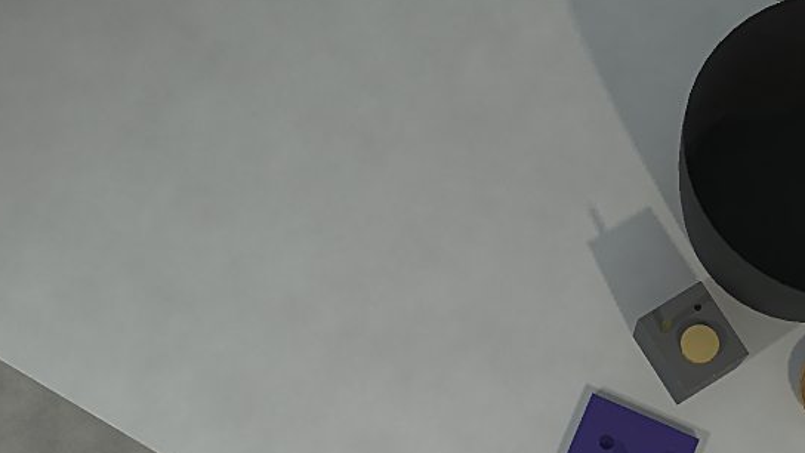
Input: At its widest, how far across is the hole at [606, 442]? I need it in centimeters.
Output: 1.2
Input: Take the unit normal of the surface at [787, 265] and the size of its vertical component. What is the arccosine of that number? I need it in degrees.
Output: 0
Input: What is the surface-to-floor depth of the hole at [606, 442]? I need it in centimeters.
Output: 0.7
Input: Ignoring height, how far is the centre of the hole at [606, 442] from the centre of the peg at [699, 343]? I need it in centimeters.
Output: 9.8
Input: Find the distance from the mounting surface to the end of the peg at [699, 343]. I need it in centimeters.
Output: 0.6
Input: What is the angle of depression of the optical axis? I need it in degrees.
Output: 74
